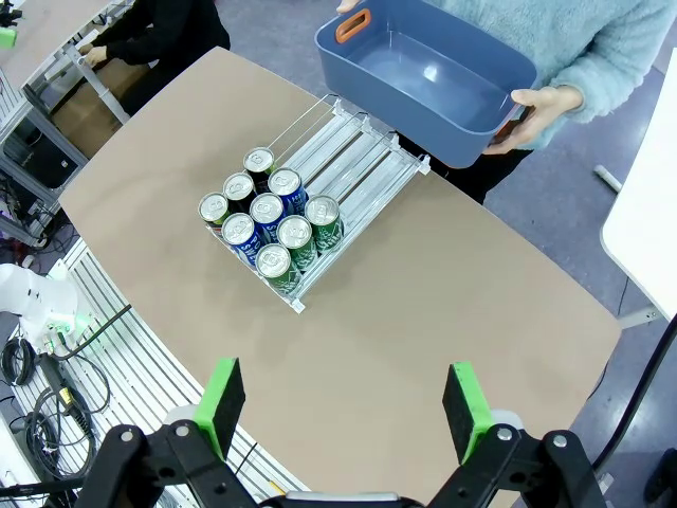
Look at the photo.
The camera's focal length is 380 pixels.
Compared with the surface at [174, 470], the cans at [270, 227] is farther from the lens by 48.7 centimetres.
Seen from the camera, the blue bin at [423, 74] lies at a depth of 53.6 centimetres.
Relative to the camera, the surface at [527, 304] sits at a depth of 63.2 centimetres.
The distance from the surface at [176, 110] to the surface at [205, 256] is 40.7 centimetres.
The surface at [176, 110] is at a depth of 82.4 centimetres.
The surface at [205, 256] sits 70.3 centimetres from the camera.
